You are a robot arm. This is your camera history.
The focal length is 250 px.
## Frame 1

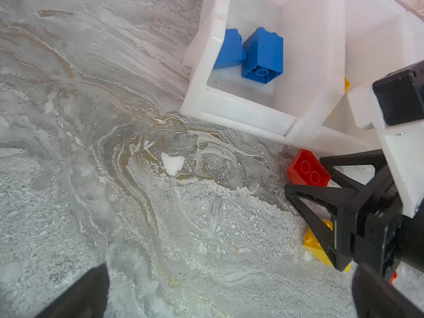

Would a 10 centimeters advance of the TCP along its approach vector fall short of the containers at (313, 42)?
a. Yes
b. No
a. Yes
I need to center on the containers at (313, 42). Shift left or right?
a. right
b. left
a. right
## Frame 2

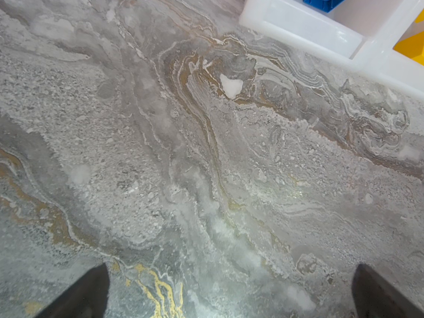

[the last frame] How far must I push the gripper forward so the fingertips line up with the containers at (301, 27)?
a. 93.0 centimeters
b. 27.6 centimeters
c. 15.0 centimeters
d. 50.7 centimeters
c. 15.0 centimeters
